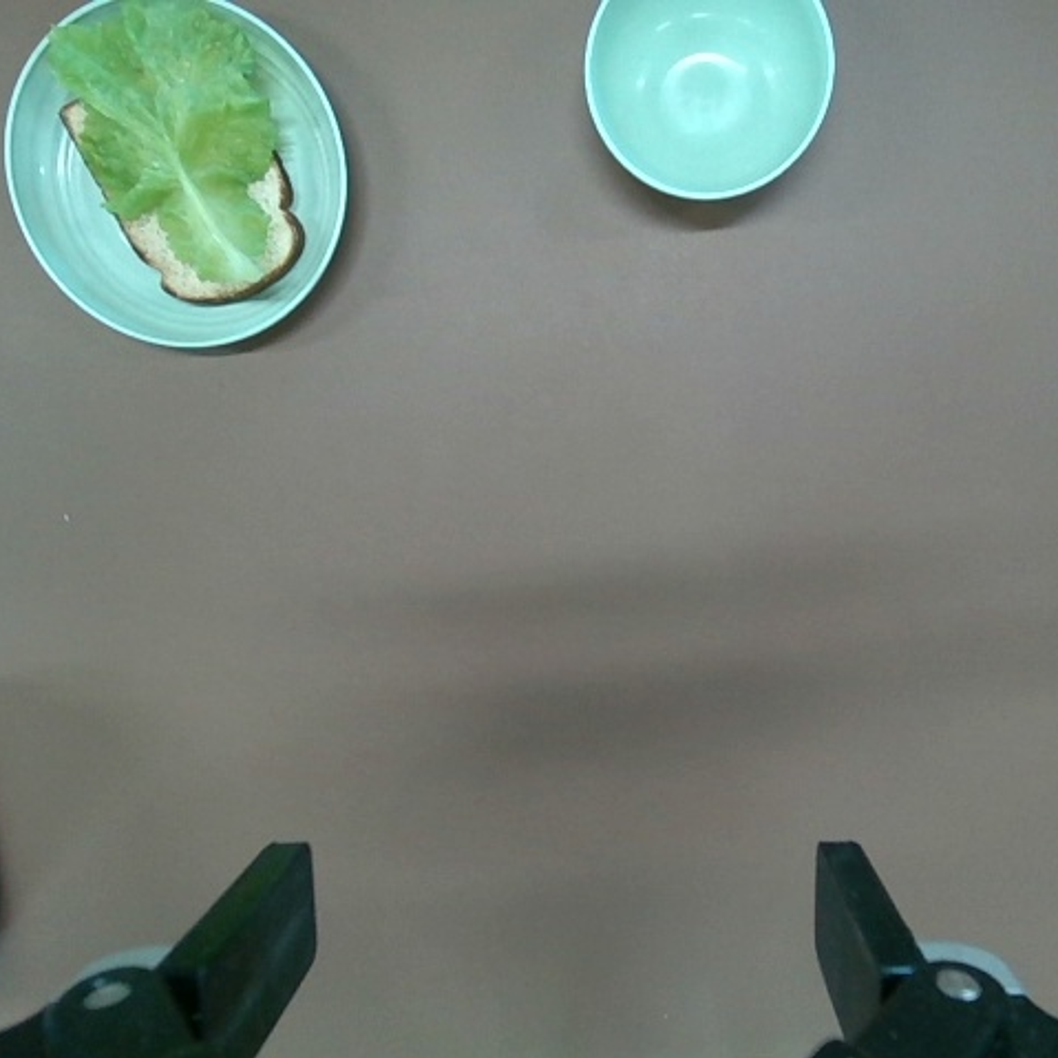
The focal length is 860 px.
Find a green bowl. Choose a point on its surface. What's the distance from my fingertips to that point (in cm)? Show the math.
Where the fingertips would meet: at (567, 863), depth ≈ 16.4 cm
Green bowl: at (705, 89), depth ≈ 50.0 cm
Ahead = object depth − fingertip depth = 50.0 − 16.4 = 33.6 cm
Right of the fingertips ≈ 6.0 cm
Down from the fingertips ≈ -32.7 cm
Total distance = √(ahead² + right² + down²) = √(33.6² + 6.0² + (-32.7)²) = 47.3 cm
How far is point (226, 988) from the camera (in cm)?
11.8
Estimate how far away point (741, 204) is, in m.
0.520
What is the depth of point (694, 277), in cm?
52.8
